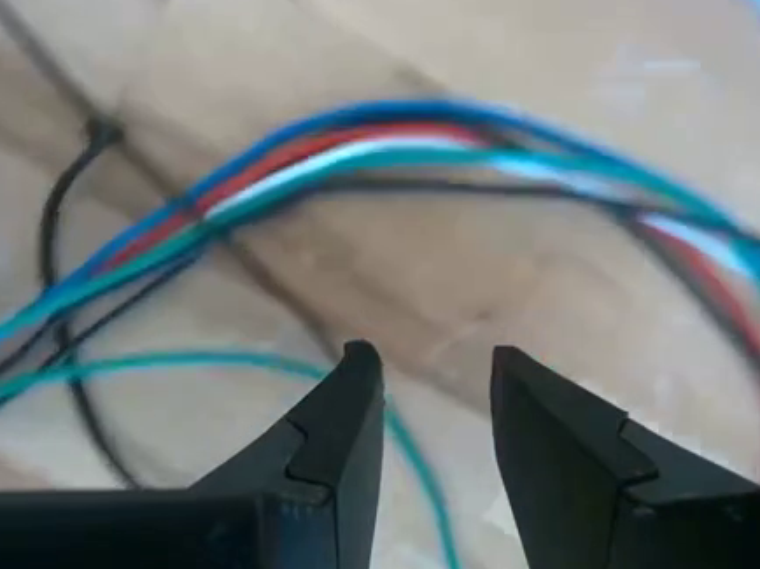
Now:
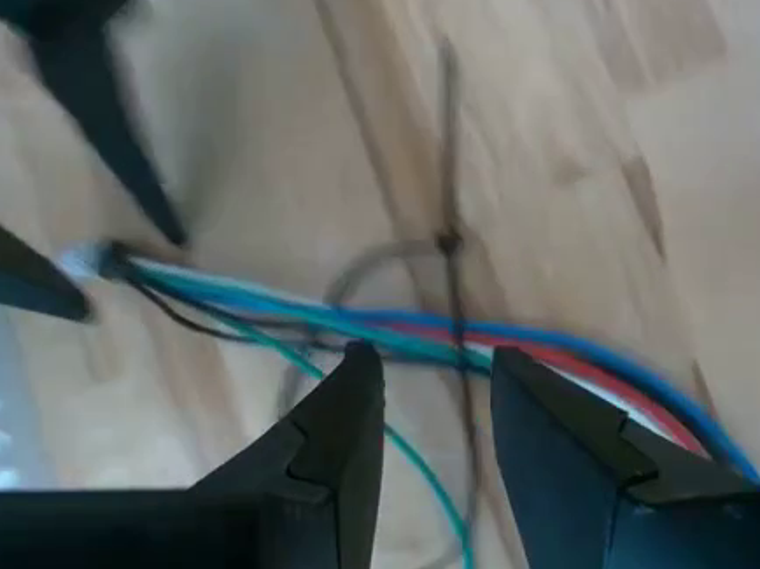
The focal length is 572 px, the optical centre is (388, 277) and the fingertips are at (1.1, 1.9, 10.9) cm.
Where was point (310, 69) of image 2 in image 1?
out of view
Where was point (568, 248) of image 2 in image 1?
[218, 51]
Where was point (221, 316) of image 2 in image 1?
out of view
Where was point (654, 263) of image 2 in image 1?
[298, 7]
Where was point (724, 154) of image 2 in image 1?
out of view
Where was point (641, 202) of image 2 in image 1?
out of view
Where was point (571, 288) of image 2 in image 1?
[245, 84]
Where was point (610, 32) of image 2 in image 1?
out of view
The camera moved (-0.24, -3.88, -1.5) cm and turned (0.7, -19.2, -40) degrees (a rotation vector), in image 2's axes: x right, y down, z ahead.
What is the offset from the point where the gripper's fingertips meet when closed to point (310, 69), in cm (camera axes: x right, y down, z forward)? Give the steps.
In image 1: out of view, so can't triangulate
Estimated depth ≈ 16.3 cm
Right of the camera = (x - centre x) × depth / focal length = (310 - 388) × 16.3 / 572 = -2.2 cm
Down from the camera = (y - centre y) × depth / focal length = (69 - 277) × 16.3 / 572 = -5.9 cm
From the fingertips = (right, down, depth) - fingertips = (-2.2, -5.9, 16.3) - (1.1, 1.9, 10.9) = (-3.3, -7.8, 5.4) cm
Between the fingers? no
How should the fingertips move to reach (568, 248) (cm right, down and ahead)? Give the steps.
In image 1: (218, 51)
Lens distortion: small
Without the rotation = (218, 51) rotated by (-0.7, 19.2, 40) degrees = (581, 66)
Shift in y = 66 - 248 = -182 px
Pixels from centre = 66 - 277 = -211 px
Depth = (focal length × move down - pixels from centre × move ahead) / shift = (572 × (-3.88) - (-211) × (-1.5)) / (-182) = (-2219.36 - 316.5) / (-182) = -2535.86 / (-182) = 13.9 cm
Right of the camera = (x - centre x) × depth / focal length = (568 - 388) × 13.9 / 572 = 4.4 cm
Down from the camera = (y - centre y) × depth / focal length = (248 - 277) × 13.9 / 572 = -0.7 cm
From the fingertips = (right, down, depth) - fingertips = (4.4, -0.7, 13.9) - (1.1, 1.9, 10.9) = (3.3, -2.6, 3.0) cm
Between the fingers? no
